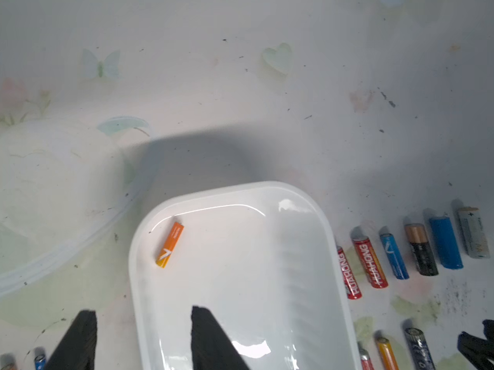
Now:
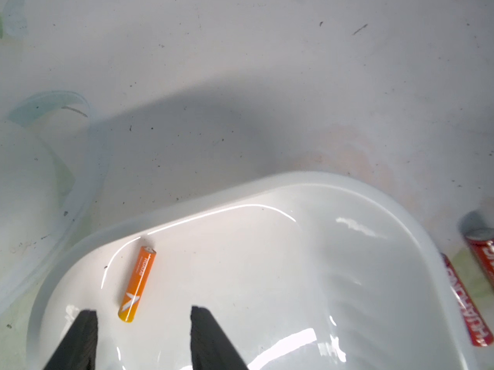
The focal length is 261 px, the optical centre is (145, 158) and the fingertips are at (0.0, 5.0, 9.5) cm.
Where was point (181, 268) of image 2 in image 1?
[197, 238]
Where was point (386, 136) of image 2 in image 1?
[316, 177]
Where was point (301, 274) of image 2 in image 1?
[265, 249]
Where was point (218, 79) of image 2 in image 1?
[230, 128]
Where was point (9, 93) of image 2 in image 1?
[100, 112]
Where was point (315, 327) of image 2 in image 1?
[270, 282]
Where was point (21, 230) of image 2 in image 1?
[94, 202]
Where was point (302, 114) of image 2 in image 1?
[274, 157]
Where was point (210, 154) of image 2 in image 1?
[221, 171]
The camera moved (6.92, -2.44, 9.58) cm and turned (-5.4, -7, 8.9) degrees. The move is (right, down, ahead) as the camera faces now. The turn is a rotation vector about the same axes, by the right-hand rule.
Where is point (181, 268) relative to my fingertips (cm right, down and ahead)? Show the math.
In image 1: (197, 238)
Lens distortion: small
Corrected for the turn = (197, 238) rotated by (5.4, 7, -8.9) degrees = (240, 203)
Parallax in y = 203 - 268 = -65 px
Pixels from centre = 203 - 158 = 45 px
Depth = (focal length × move down - pixels from centre × move ahead) / parallax = (261 × (-2.44) - 45 × 9.58) / (-65) = (-636.84 - 431.1) / (-65) = -1067.94 / (-65) = 16.4 cm
Right of the camera ≈ 2.3 cm
Down from the camera ≈ 6.5 cm
Offset = (right, down, depth) - fingertips = (2.3, 6.5, 16.4) - (0.0, 5.0, 9.5) = (2.3, 1.5, 6.9) cm
Between the fingers? no
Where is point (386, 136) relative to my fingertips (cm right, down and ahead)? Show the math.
In image 1: (316, 177)
Lens distortion: small
Corrected for the turn = (316, 177) rotated by (5.4, 7, -8.9) degrees = (365, 121)
Parallax in x = 365 - 386 = -21 px
Pixels from centre = 365 - 145 = 220 px
Depth = (focal length × move right - pixels from centre × move ahead) / parallax = (261 × 6.92 - 220 × 9.58) / (-21) = (1806.12 - 2107.6) / (-21) = -301.48 / (-21) = 14.4 cm
Right of the camera = (x - centre x) × depth / focal length = (386 - 145) × 14.4 / 261 = 13.3 cm
Down from the camera = (y - centre y) × depth / focal length = (136 - 158) × 14.4 / 261 = -1.2 cm
Offset = (right, down, depth) - fingertips = (13.3, -1.2, 14.4) - (0.0, 5.0, 9.5) = (13.3, -6.2, 4.9) cm
Between the fingers? no
